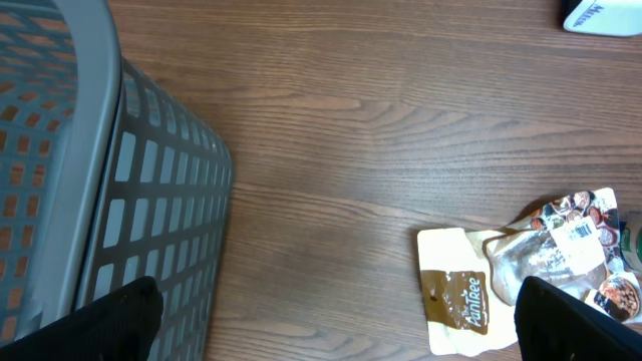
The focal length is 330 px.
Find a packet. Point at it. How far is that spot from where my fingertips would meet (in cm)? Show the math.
Where the fingertips would meet: at (318, 297), depth ~ 9.5 cm
Packet: at (556, 246), depth ~ 33.4 cm
Ahead = object depth - fingertip depth = 33.4 - 9.5 = 23.9 cm
Right of the fingertips ~ 24.3 cm
Down from the fingertips ~ 3.3 cm
Distance = sqrt(ahead**2 + right**2 + down**2) = sqrt(23.9**2 + 24.3**2 + 3.3**2) = 34.2 cm
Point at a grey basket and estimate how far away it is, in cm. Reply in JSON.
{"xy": [116, 163], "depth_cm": 16.1}
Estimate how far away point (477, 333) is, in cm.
34.8
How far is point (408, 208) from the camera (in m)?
0.389
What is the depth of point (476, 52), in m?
0.389
